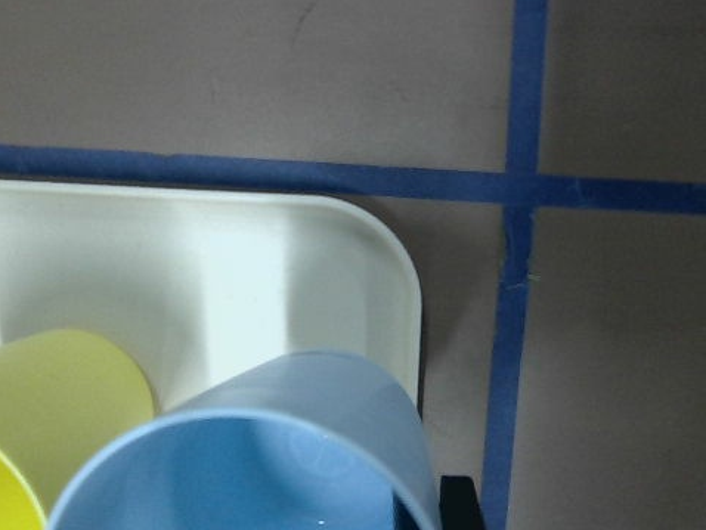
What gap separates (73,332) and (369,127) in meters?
0.12

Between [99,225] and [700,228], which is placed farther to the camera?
[99,225]

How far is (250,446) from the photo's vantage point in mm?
212

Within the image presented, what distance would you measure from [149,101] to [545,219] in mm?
135

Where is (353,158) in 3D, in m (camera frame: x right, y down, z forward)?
(0.000, -0.034, 0.223)

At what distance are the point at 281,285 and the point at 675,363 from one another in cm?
13.4

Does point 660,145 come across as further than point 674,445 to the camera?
No

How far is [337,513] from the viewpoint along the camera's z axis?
8.46 inches

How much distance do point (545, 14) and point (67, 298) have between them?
0.19 metres

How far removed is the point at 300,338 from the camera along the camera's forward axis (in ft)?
0.78

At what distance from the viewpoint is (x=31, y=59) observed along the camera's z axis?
0.23 m

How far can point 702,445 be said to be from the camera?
0.23 metres

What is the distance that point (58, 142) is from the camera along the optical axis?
236 millimetres

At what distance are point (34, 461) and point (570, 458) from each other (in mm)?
168

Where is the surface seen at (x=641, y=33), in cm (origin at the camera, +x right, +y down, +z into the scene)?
(8.6, -6.9, 20.1)

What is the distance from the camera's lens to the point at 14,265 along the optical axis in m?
0.25

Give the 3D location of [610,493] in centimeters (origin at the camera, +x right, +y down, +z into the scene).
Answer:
(9.0, 8.0, 23.6)

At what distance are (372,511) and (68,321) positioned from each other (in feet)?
0.41

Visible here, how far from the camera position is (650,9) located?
0.20 m

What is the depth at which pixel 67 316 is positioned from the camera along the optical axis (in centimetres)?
24.7
